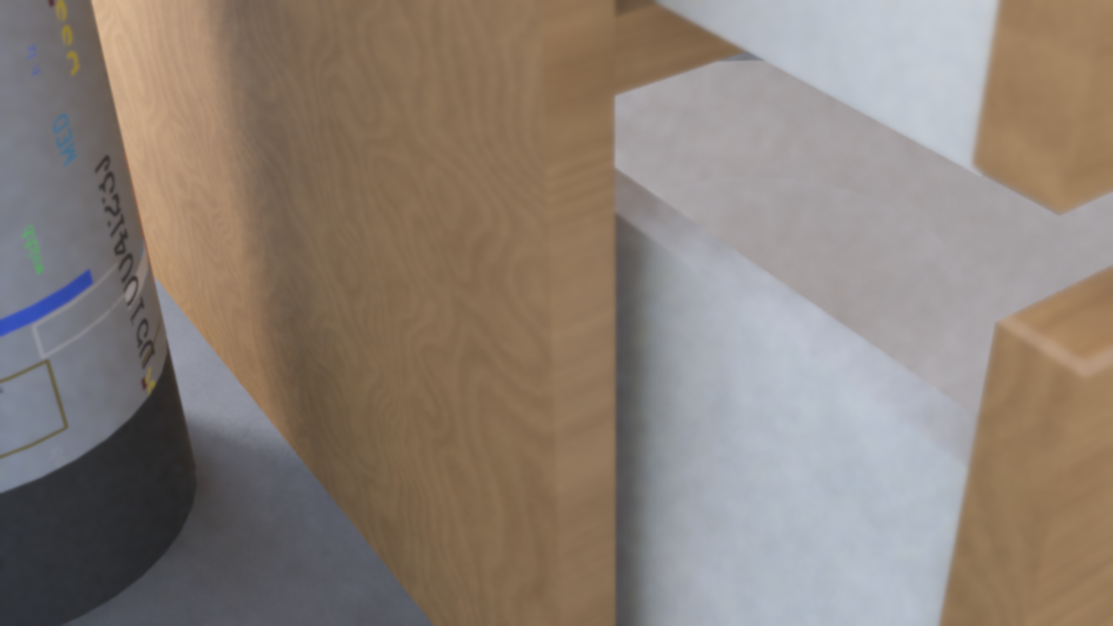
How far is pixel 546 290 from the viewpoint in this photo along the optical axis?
0.206 metres

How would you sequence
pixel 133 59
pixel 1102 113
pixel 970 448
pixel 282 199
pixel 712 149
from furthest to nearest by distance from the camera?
pixel 712 149 > pixel 133 59 > pixel 282 199 > pixel 970 448 > pixel 1102 113

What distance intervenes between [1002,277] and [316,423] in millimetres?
177

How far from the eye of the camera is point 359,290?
0.273 metres

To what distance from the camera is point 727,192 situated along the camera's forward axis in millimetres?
413

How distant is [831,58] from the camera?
0.166 meters

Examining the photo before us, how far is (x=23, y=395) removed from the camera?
27.7cm

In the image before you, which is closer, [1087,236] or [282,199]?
[282,199]

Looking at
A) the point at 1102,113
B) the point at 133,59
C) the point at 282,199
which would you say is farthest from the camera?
the point at 133,59

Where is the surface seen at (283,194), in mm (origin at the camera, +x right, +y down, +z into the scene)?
(-56, -24, 292)

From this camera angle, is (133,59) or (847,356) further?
(133,59)

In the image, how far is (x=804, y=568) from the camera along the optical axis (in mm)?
209

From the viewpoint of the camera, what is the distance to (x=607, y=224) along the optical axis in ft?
0.672

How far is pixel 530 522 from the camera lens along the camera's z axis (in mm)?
240

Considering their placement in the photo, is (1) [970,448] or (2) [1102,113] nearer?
(2) [1102,113]

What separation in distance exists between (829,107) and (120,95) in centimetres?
20.3

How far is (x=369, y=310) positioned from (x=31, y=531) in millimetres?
87

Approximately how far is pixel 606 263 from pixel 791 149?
228 millimetres

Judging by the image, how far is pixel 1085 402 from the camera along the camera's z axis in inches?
5.89

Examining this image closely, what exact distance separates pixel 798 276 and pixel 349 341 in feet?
0.455

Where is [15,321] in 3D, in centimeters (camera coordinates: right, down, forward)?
(-10.1, 0.2, 26.8)

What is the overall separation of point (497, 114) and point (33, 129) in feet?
0.339

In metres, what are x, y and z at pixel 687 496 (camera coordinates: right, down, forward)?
(0.021, 0.030, 0.232)
